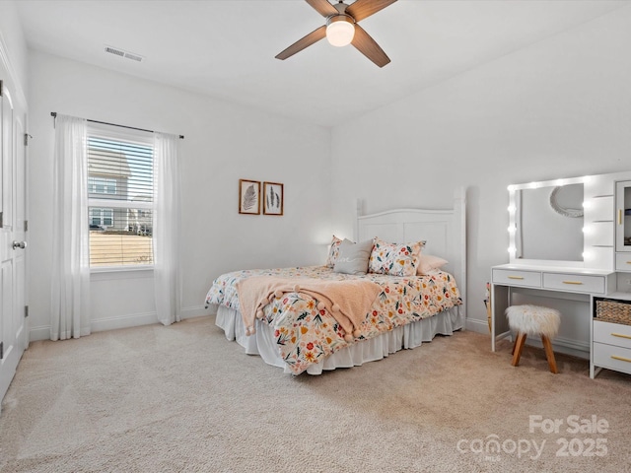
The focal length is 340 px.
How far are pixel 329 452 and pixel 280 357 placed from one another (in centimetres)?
103

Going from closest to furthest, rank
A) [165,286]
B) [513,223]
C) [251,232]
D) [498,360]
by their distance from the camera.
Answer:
[498,360] → [513,223] → [165,286] → [251,232]

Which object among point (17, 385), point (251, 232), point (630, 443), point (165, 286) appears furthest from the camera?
point (251, 232)

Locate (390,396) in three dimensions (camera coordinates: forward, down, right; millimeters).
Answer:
(2158, 1016, 478)

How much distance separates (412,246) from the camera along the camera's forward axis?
11.8 ft

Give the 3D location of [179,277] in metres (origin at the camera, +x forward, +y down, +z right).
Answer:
(4.02, 0.48, -1.60)

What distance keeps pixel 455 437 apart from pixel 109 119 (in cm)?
417

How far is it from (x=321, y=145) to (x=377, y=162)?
1.10 meters

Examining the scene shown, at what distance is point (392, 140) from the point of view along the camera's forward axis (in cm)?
453

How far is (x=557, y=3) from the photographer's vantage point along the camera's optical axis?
2613 millimetres

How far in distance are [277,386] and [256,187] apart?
9.84ft

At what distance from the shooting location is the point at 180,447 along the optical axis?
1.64 metres

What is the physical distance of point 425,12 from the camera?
8.81 ft

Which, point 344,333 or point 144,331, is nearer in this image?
point 344,333

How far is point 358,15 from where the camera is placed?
2303mm

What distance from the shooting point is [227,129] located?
4.49m

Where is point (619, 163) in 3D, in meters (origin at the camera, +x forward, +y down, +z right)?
(2.72, -0.59, 2.43)

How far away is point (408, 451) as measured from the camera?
1608mm

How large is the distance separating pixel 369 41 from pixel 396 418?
255cm

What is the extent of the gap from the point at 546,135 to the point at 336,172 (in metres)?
2.92

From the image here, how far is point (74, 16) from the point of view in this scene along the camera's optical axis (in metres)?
2.76

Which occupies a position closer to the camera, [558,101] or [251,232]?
[558,101]

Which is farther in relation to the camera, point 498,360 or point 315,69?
point 315,69
